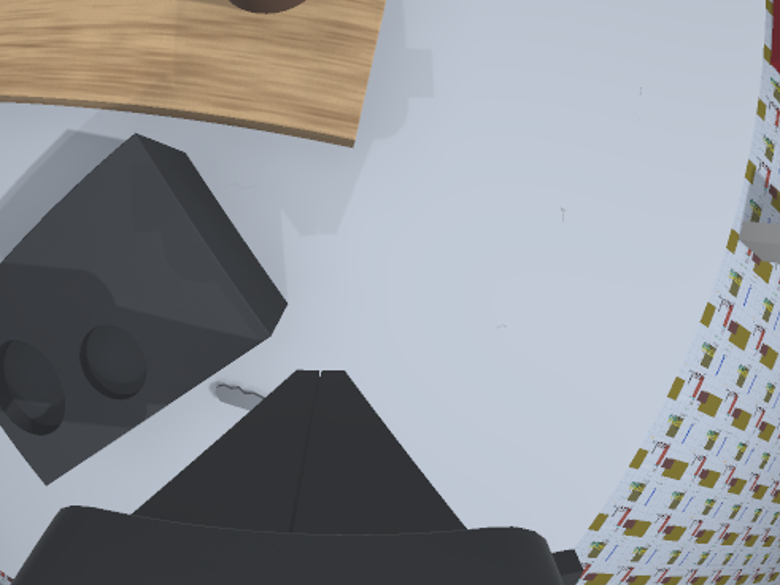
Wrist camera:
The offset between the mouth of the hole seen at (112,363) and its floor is 5 mm.
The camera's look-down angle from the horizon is 78°.
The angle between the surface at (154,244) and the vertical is 90°.
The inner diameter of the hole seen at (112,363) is 26 mm.
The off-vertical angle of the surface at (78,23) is 90°.
